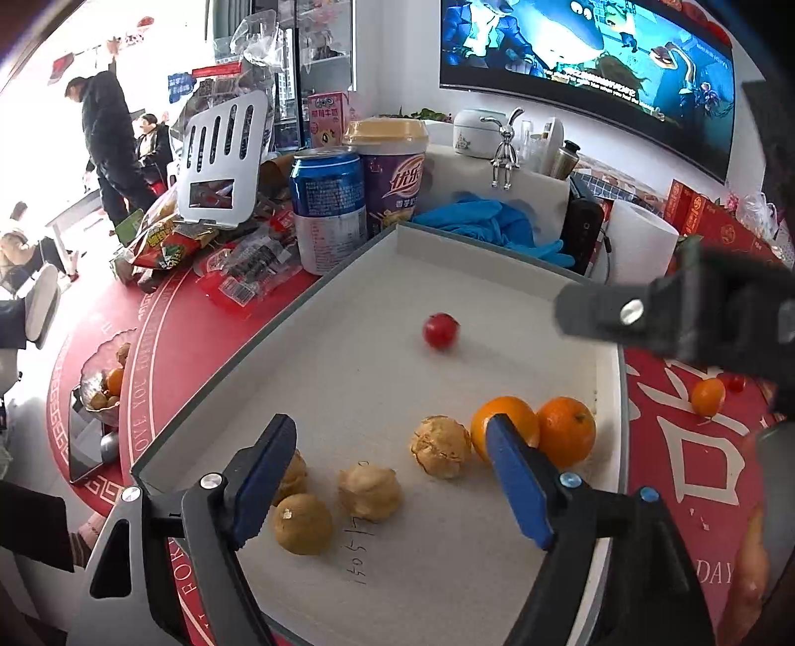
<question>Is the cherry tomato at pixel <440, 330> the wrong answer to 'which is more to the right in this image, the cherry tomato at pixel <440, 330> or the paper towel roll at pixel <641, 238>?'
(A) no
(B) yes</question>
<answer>B</answer>
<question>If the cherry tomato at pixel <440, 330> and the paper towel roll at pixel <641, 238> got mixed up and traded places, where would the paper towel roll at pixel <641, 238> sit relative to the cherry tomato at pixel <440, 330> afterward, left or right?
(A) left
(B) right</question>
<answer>A</answer>
